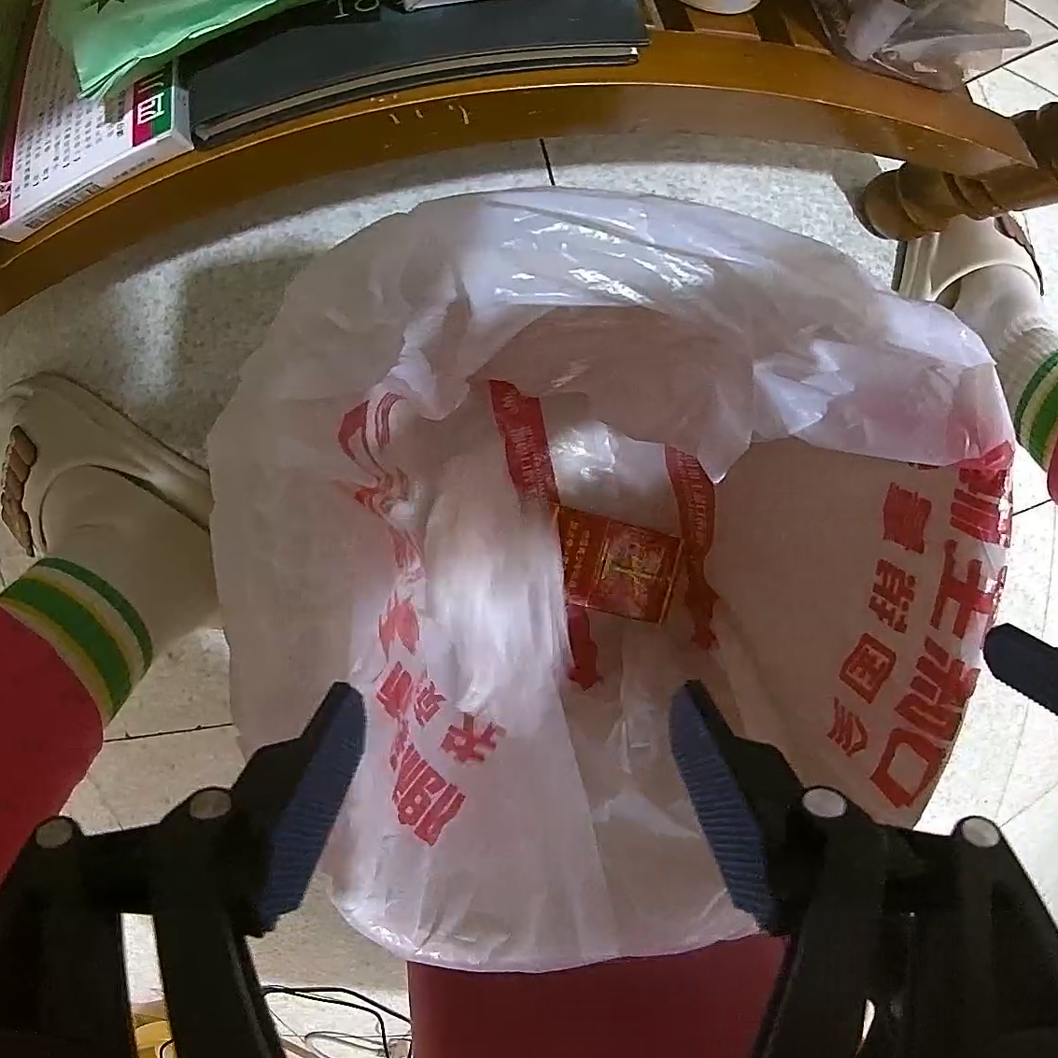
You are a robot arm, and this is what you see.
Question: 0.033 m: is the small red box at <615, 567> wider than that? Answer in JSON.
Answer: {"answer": true}

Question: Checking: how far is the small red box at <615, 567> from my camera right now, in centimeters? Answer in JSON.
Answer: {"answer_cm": 34.1}

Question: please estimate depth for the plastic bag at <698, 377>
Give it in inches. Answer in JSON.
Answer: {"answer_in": 6.6}

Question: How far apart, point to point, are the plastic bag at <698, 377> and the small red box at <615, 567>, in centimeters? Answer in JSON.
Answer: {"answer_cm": 18.6}

